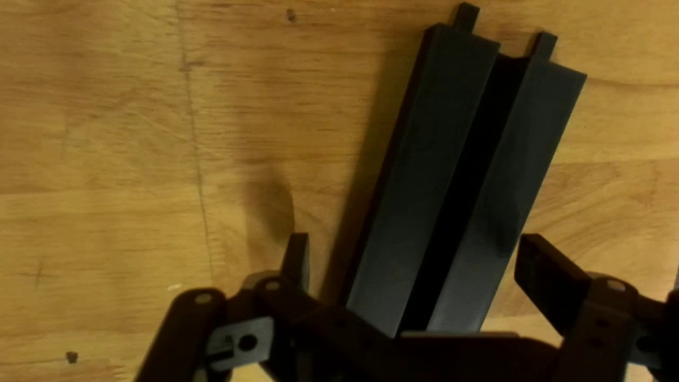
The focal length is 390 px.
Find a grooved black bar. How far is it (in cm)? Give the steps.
Position in the image: (458, 54)
Endpoints: (383, 163), (448, 187)
Size in pixels = sqrt((448 - 383)^2 + (187 - 163)^2) = 69 px
Physical size ≈ 2.8 cm
Distance = focal length * physical size / size in pixels = 390 * 2.8 / 69 = 15.8 cm
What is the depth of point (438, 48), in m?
0.142
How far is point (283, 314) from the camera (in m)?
0.101
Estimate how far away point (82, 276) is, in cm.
16.3
